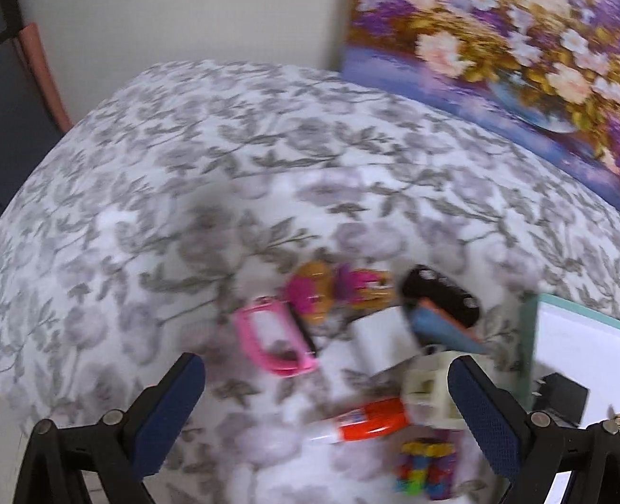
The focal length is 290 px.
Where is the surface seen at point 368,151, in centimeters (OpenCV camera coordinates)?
(7.0, -12.4, 33.8)

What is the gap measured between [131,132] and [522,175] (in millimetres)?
602

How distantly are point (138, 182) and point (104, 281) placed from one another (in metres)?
0.137

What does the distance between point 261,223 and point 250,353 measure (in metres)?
0.127

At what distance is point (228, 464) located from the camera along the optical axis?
174mm

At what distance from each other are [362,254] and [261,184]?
0.128 m

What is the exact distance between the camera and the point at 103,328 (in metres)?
0.227

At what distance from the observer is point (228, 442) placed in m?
0.184

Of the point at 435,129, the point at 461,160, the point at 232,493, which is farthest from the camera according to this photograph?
the point at 435,129

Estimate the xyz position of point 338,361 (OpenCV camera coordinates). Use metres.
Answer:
(0.022, 0.086, 0.217)

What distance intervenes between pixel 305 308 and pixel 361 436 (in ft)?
0.335

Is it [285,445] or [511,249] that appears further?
[511,249]

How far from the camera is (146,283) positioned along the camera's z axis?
0.825 feet

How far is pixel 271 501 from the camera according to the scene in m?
0.159

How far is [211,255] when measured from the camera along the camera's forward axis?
0.873 ft

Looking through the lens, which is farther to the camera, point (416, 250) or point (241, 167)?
point (241, 167)

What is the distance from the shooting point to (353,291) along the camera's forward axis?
0.200 metres

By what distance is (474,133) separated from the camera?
1.210ft

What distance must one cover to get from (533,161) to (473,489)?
1.482 ft

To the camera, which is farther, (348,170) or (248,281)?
(348,170)

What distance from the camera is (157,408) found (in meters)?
0.070

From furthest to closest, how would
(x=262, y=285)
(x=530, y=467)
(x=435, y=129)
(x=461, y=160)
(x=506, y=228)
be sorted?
(x=435, y=129) > (x=461, y=160) > (x=506, y=228) > (x=262, y=285) > (x=530, y=467)

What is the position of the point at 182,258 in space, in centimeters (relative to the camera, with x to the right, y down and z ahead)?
(-12.4, 0.5, 26.5)
